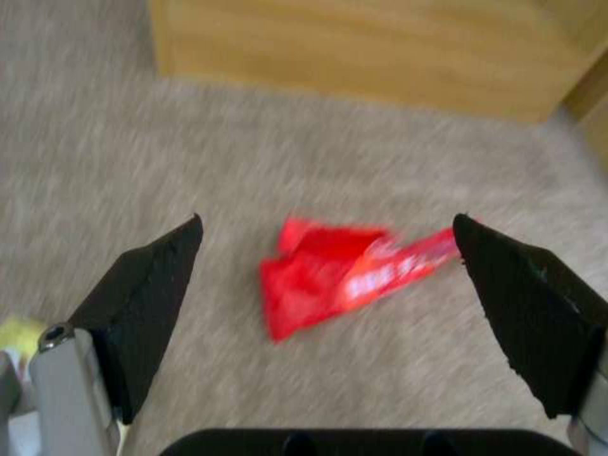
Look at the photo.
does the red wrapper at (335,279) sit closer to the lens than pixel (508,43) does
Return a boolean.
true
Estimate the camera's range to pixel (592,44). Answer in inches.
Its depth is about 16.4 in.
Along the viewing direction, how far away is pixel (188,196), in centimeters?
Maybe 28.1 cm.
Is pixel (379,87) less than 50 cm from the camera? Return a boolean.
true
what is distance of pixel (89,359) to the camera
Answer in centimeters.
The depth is 6.7 cm.
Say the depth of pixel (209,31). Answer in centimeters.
I'd estimate 32.0 cm.
